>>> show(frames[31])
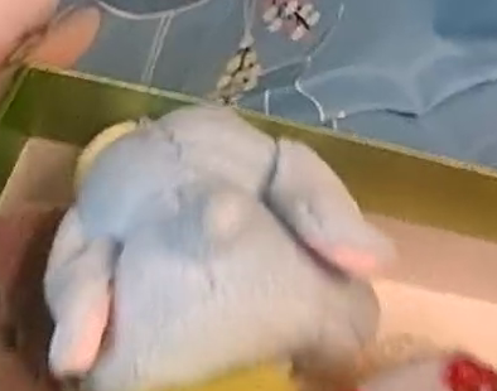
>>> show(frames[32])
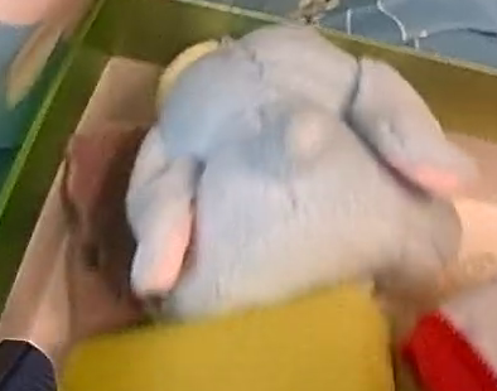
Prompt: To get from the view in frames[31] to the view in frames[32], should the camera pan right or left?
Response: left

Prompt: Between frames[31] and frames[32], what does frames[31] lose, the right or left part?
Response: left

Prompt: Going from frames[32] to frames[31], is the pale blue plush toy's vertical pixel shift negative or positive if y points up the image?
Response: negative

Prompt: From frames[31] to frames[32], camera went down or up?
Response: down

